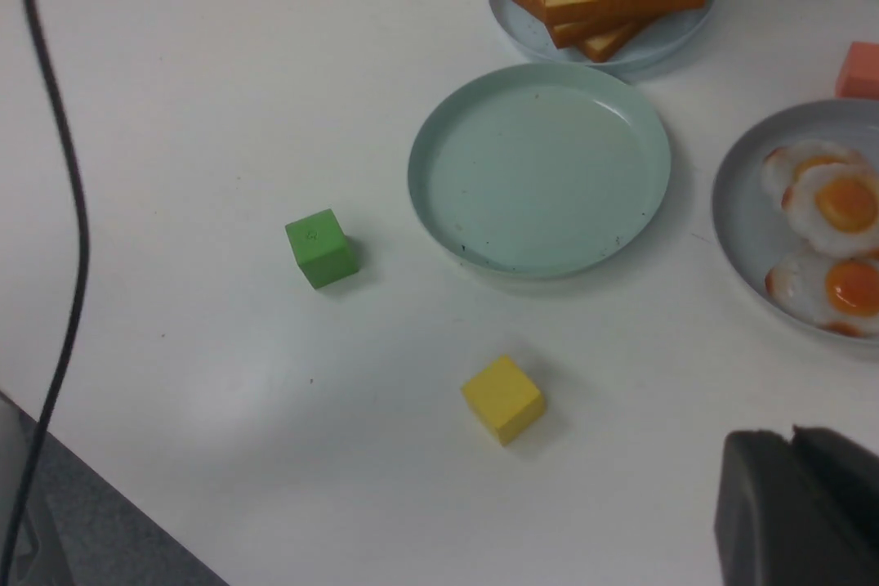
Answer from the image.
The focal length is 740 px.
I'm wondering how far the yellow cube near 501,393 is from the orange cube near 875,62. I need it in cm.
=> About 35.0 centimeters
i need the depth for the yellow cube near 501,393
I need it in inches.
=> About 17.2 inches
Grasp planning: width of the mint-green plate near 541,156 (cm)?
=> About 18.7 centimeters
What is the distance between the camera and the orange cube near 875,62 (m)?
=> About 0.515 meters
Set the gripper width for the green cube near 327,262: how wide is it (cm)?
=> About 3.7 centimeters
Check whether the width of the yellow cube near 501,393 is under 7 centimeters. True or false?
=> True
